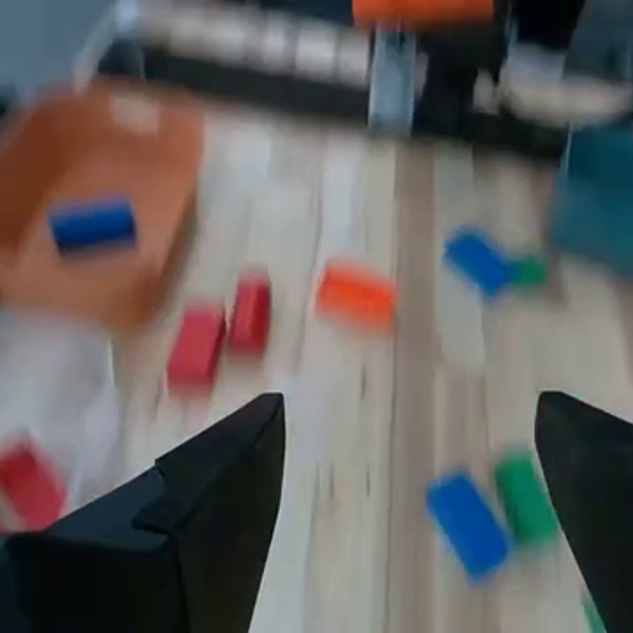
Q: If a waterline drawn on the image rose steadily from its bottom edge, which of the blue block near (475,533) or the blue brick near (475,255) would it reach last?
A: the blue brick
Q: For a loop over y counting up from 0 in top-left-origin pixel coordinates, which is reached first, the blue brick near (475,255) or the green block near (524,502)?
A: the blue brick
